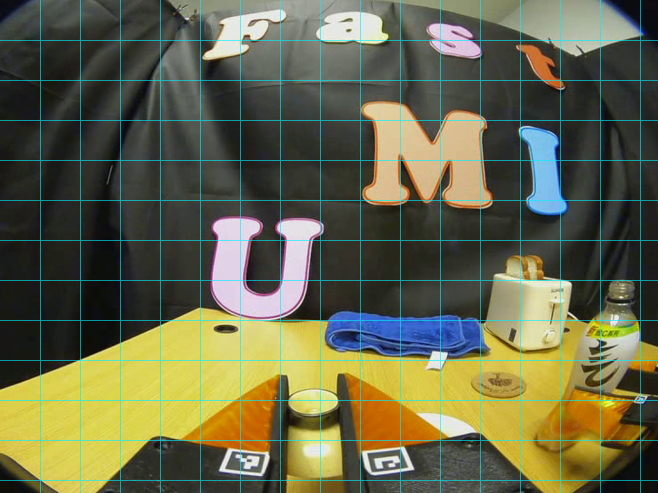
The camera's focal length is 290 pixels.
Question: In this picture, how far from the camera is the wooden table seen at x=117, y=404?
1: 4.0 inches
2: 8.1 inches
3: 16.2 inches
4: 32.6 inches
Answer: 2

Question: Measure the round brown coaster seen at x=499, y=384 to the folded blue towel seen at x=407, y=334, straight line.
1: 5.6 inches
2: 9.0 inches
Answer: 2

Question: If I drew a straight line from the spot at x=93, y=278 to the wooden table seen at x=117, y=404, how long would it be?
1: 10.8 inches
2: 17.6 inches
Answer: 2

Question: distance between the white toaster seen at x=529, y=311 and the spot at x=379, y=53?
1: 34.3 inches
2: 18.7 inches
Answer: 1

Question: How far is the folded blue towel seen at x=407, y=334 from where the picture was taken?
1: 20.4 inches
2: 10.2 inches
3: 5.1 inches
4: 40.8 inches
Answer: 1

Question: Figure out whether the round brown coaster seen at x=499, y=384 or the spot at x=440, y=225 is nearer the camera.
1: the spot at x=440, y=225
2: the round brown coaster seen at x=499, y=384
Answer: 2

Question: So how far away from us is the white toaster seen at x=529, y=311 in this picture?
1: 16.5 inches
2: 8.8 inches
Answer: 1

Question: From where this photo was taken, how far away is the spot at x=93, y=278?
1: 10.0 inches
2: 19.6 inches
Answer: 2

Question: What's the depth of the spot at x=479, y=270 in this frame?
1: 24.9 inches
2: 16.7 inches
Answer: 1

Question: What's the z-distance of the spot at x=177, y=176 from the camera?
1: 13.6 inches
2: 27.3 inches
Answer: 2

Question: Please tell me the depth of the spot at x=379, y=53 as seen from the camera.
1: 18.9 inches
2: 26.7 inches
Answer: 2

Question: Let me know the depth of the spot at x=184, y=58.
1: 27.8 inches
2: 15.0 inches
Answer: 1

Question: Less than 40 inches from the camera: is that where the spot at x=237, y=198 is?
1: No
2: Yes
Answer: 2

